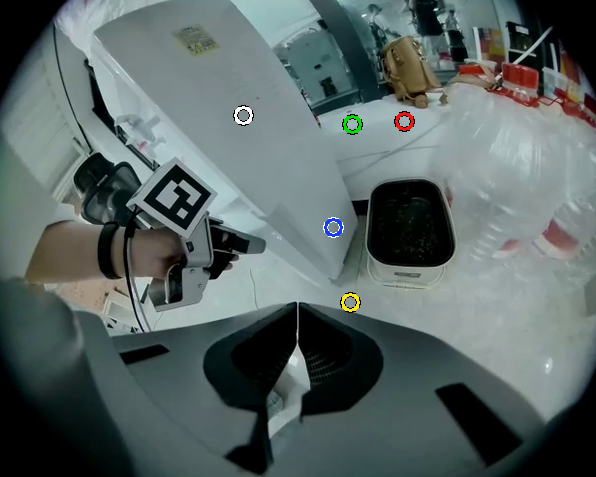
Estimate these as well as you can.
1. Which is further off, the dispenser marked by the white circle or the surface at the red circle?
the surface at the red circle
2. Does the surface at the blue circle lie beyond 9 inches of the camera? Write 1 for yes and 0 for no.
1
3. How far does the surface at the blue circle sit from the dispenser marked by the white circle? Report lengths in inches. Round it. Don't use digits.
fourteen inches
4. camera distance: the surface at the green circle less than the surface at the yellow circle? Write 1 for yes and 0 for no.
1
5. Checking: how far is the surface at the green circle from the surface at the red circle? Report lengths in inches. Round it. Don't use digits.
six inches
